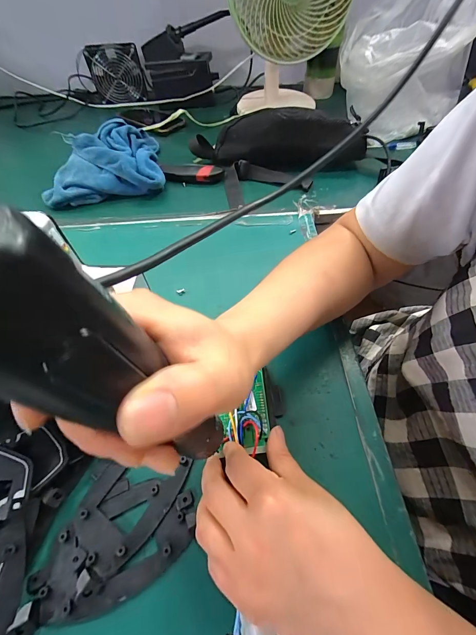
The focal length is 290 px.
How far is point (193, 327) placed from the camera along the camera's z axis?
0.141 meters

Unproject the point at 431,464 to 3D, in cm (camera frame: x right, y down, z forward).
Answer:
(21.5, 16.0, 33.2)

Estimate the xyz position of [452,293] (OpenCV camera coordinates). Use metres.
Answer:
(0.202, -0.024, 0.265)

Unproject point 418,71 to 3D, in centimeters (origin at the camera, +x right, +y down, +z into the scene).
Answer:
(37.1, -50.6, 53.6)

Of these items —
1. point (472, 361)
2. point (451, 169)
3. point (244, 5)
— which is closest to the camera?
point (451, 169)

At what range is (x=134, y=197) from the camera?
0.503m

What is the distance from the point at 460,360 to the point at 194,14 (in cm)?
176.2

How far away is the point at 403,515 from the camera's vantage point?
0.780 feet

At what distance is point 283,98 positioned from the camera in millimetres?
699

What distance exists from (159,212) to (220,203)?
0.331 feet

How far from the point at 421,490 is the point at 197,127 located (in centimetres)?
77.3

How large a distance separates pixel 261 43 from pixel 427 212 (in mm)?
612

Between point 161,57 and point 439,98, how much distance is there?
26.39 inches

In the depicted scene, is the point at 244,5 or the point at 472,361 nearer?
the point at 472,361

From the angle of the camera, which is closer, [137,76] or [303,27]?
[303,27]

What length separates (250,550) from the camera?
18.5 cm

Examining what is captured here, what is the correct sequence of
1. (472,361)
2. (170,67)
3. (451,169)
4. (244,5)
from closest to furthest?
(451,169) → (472,361) → (244,5) → (170,67)

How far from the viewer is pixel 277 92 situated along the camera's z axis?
683mm

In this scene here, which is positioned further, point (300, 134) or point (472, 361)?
point (300, 134)

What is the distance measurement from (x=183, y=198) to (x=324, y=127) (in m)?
0.281

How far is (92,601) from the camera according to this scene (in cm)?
22.7

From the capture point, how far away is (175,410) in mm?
98

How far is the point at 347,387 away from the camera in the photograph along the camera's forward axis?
0.972ft
